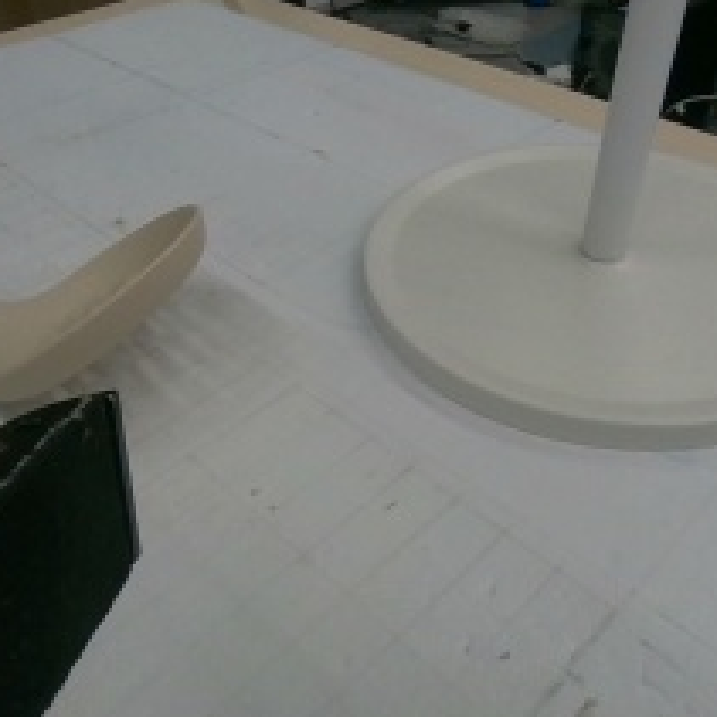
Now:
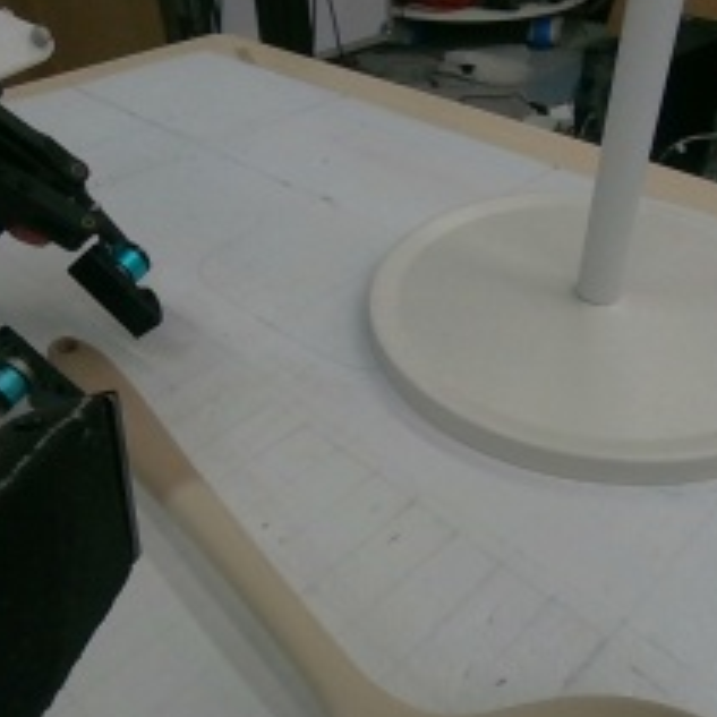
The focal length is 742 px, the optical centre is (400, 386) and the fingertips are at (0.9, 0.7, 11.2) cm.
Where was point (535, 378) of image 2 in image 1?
[538, 339]
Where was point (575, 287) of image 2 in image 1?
[581, 244]
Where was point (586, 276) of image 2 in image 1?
[591, 233]
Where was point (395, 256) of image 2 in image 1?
[392, 211]
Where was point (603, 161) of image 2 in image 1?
[611, 114]
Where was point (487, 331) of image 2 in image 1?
[488, 289]
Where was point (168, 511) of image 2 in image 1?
[153, 477]
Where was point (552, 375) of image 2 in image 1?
[556, 335]
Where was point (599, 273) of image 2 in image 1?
[606, 230]
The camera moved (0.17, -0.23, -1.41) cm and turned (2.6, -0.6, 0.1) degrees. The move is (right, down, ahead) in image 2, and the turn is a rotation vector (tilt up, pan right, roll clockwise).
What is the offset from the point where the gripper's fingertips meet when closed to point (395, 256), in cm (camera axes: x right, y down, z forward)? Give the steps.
Match in image 1: (392, 211)
Lens distortion: small
Corrected for the turn = (392, 211) rotated by (-2.6, 0.6, -0.1) degrees = (400, 246)
Shift in y = 246 - 256 = -10 px
Pixels from centre = 246 - 386 = -140 px
Depth = (focal length * move down - pixels from centre * move ahead) / shift = (742 * (-0.23) - (-140) * (-1.41)) / (-10) = (-170.66 - 197.4) / (-10) = -368.06 / (-10) = 36.8 cm
Right of the camera = (x - centre x) * depth / focal length = (395 - 400) * 36.8 / 742 = -0.2 cm
Down from the camera = (y - centre y) * depth / focal length = (256 - 386) * 36.8 / 742 = -6.4 cm
From the fingertips = (right, down, depth) - fingertips = (-0.2, -6.4, 36.8) - (0.9, 0.7, 11.2) = (-1.1, -7.1, 25.6) cm
Between the fingers? no
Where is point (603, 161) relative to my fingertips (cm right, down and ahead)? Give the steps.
Match in image 1: (611, 114)
Lens distortion: small, but the point shifts too little to triangulate reliably
Estimated depth ~ 29.4 cm
Right of the camera = (x - centre x) * depth / focal length = (603 - 400) * 29.4 / 742 = 8.0 cm
Down from the camera = (y - centre y) * depth / focal length = (161 - 386) * 29.4 / 742 = -8.9 cm
From the fingertips = (right, down, depth) - fingertips = (8.0, -8.9, 29.4) - (0.9, 0.7, 11.2) = (7.1, -9.6, 18.2) cm
Between the fingers? no
